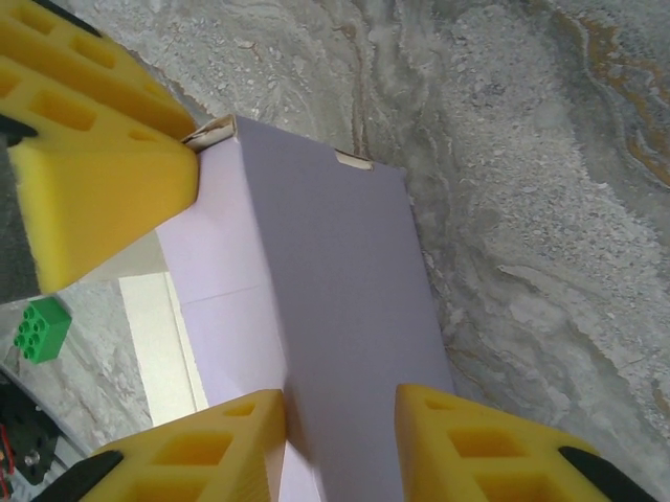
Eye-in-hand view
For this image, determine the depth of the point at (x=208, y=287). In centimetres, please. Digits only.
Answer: 10.7
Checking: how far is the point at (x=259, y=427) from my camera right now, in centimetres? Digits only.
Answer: 7.2
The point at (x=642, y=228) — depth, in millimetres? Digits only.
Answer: 175
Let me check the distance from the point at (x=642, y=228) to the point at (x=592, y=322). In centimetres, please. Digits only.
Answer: 4.7
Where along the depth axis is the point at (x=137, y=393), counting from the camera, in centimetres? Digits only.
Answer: 32.6
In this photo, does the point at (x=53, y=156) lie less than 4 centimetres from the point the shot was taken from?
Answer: no
